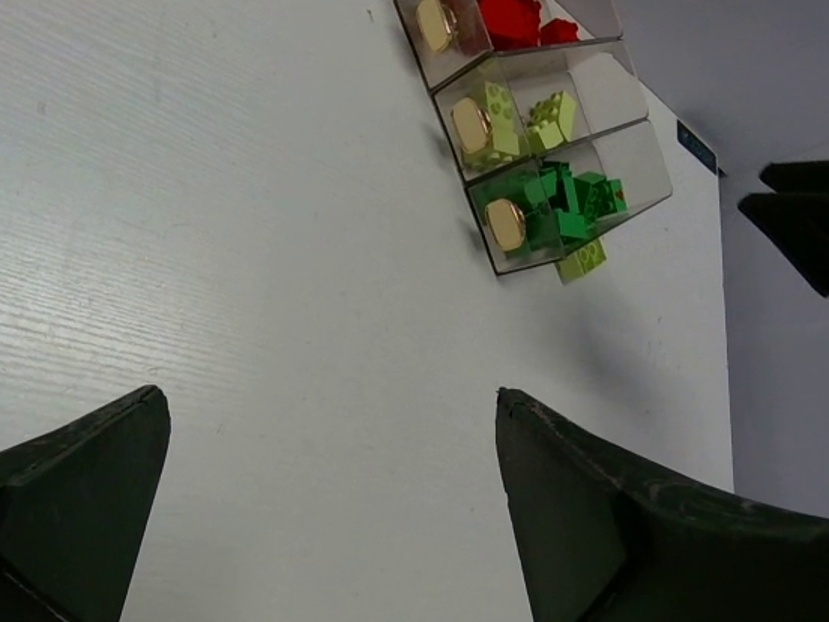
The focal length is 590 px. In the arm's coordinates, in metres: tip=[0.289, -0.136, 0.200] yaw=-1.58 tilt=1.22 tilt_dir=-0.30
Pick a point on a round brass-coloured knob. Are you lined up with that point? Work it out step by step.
Round brass-coloured knob: pixel (506, 223)
Where the gripper would land if lowered vertically: (109, 436)
Offset right in the image ~ 0.257 m
Offset up in the image ~ 0.168 m
Image right, in the arm's axes = (cos(yaw), sin(yaw)) = (cos(-1.58), sin(-1.58)) = (-0.009, -1.000)
Image up, in the arm's axes = (-sin(yaw), cos(yaw)) = (1.000, -0.009)
Move = offset right * image right + offset up * image up = 0.257 * (-0.009, -1.000) + 0.168 * (1.000, -0.009) = (0.166, -0.259) m
Target = tip + move = (0.289, -0.136) + (0.166, -0.259) = (0.455, -0.395) m
Distance to move = sqrt(0.166**2 + (-0.259)**2) = 0.308 m
Lined up (within 0.02 m)? 0.308 >= 0.02, so no
